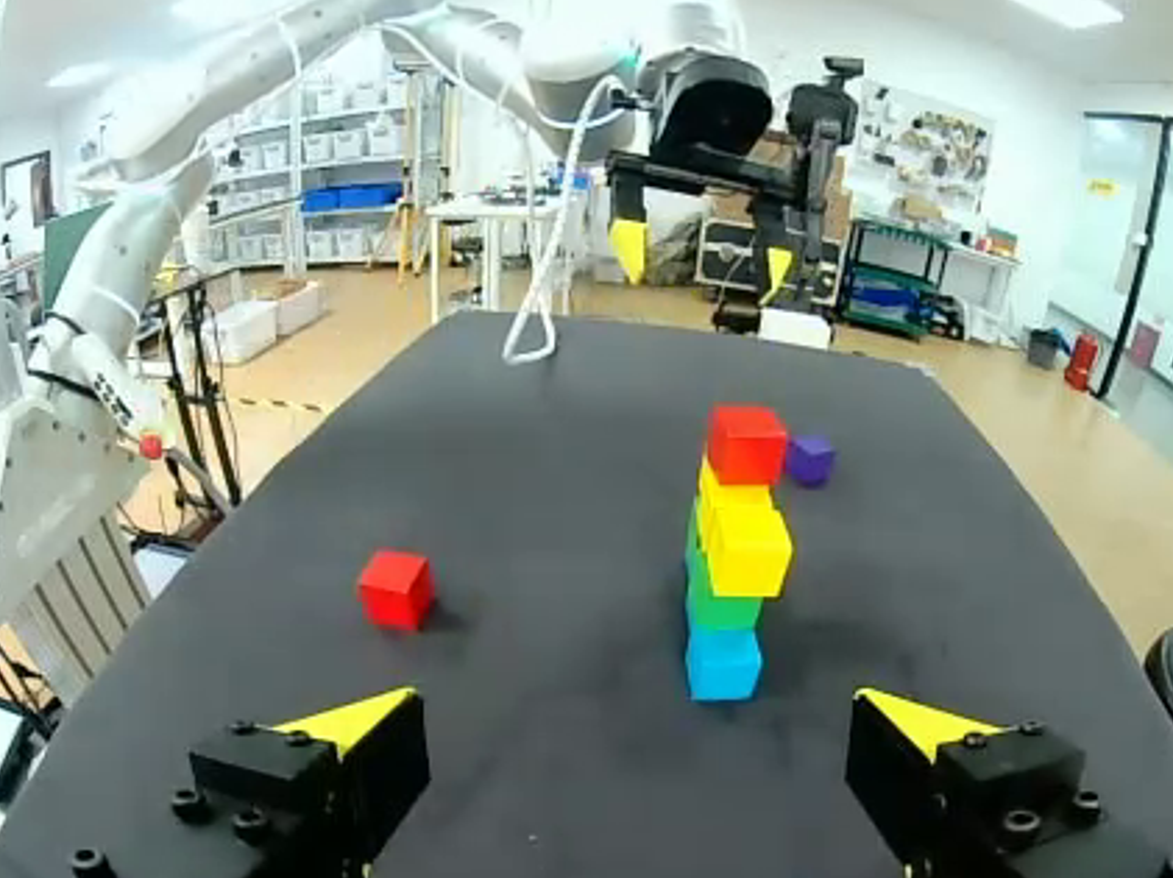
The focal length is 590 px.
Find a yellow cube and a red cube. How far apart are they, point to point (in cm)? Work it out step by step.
Yellow cube: pixel (748, 553), depth ~ 25.3 cm
Red cube: pixel (397, 589), depth ~ 28.2 cm
Gap across the image ~ 17.6 cm
Depth gap = 28.2 - 25.3 = 2.9 cm
Straight-line distance = sqrt(gap across the image**2 + depth gap**2) = sqrt(17.6**2 + 2.9**2) = 17.8 cm
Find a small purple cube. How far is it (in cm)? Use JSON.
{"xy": [812, 455], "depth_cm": 45.9}
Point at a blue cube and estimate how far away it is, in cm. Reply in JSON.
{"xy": [725, 664], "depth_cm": 27.2}
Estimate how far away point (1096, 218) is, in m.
3.48
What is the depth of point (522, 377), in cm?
59.2
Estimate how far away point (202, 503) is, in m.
1.36
